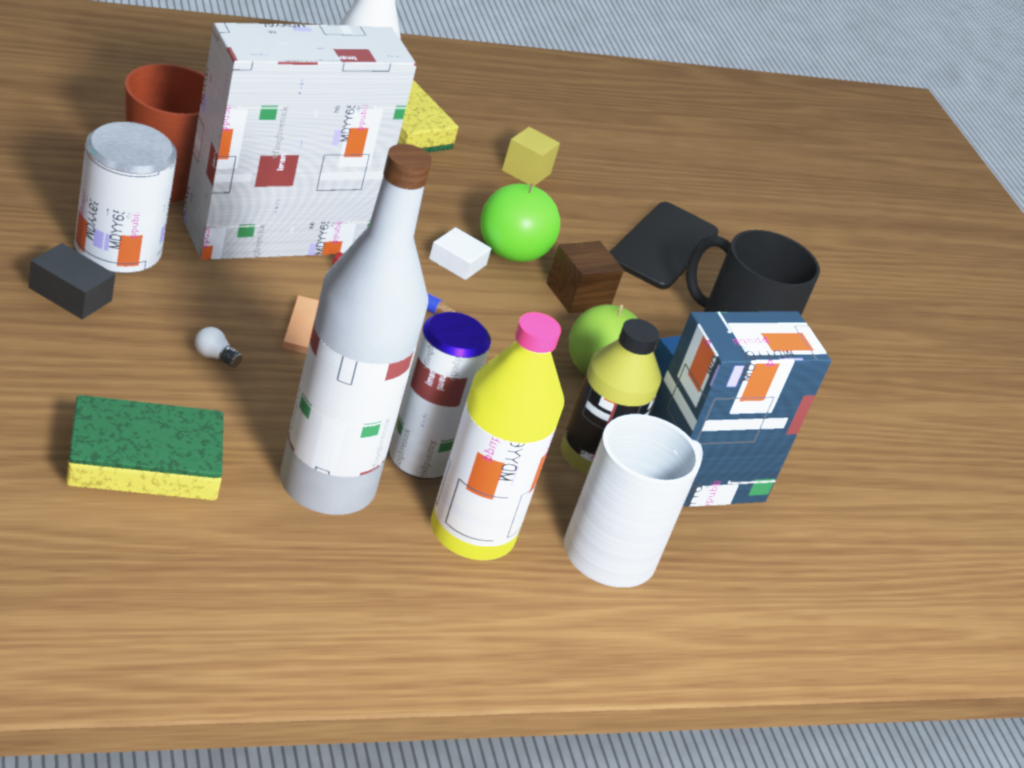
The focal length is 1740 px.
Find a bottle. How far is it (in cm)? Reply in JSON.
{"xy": [500, 445], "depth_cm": 125.0}
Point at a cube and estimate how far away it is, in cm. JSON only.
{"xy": [584, 276], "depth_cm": 157.6}
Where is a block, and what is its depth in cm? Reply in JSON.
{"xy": [460, 253], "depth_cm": 159.3}
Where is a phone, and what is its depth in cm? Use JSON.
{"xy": [661, 244], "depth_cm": 171.6}
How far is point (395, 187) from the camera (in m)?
1.165
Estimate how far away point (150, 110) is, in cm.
150.3
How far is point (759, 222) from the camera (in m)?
1.813
